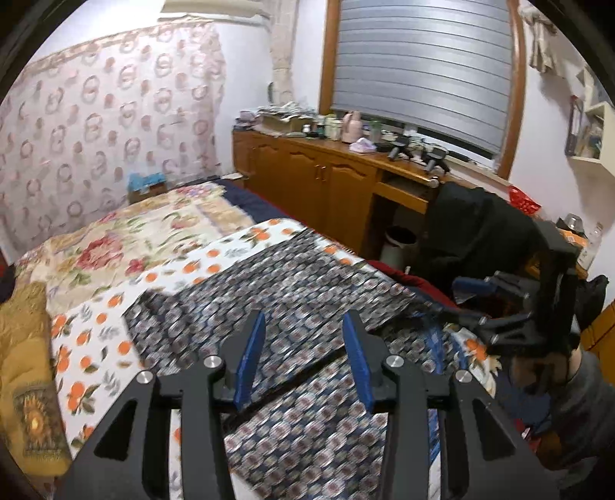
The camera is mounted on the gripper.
Query: How far off is the floral quilt at 127,239 from whoever took this picture in cm? Format: JSON
Result: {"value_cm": 85.2}
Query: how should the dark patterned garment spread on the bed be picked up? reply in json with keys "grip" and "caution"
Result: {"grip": "pinch a loose fold or edge of the fabric and lift slowly", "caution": "don't grab the bedsheet underneath along with it"}
Query: Am I right that the spot at 164,83 is closer to the camera than the spot at 243,279, or not? Format: JSON
Result: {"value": false}
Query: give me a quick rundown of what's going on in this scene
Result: it's a bedroom with a dark patterned garment laid out on a bed, with black and blue grippers reaching in from the bottom and right. a long wooden counter cluttered with small items runs under the window, and someone's arm shows at the right edge.
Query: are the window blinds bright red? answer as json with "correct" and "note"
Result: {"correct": false, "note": "the window blinds are grey, not red"}
Query: From the camera, how far is the black-draped chair at 481,231 in cm? Format: JSON
Result: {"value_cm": 55.6}
Query: What's the distance from my viewpoint to the point at 327,185 in cm? Format: JSON
Result: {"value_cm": 148.0}
